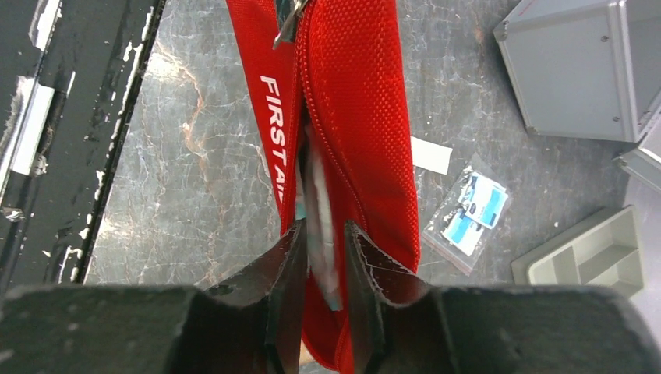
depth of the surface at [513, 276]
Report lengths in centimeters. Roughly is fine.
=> It's about 46 cm away.
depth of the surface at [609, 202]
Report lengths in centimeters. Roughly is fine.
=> It's about 53 cm away.
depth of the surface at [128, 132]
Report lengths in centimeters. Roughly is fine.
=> It's about 28 cm away.
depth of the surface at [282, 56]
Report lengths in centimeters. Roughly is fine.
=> It's about 14 cm away.
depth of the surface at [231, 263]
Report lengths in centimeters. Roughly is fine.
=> It's about 32 cm away.
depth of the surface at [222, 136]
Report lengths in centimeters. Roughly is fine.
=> It's about 31 cm away.
